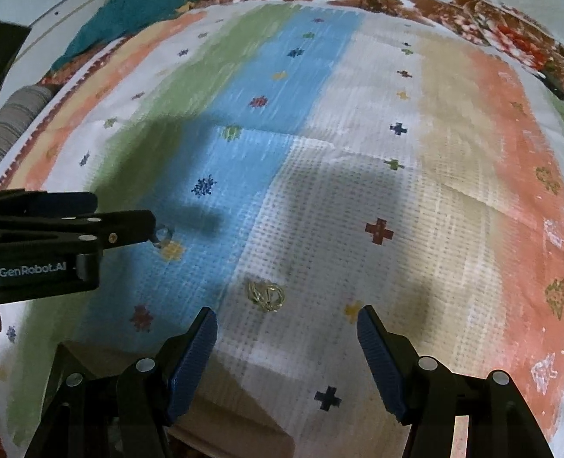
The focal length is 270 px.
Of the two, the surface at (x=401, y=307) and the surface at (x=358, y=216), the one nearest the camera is the surface at (x=401, y=307).
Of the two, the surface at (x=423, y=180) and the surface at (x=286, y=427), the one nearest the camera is the surface at (x=286, y=427).
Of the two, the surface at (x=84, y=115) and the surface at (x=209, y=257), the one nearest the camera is the surface at (x=209, y=257).
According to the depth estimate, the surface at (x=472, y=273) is 0.15 meters from the camera.
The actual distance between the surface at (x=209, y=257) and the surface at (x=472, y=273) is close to 0.19 meters.
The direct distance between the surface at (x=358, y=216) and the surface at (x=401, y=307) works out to 0.07 meters.
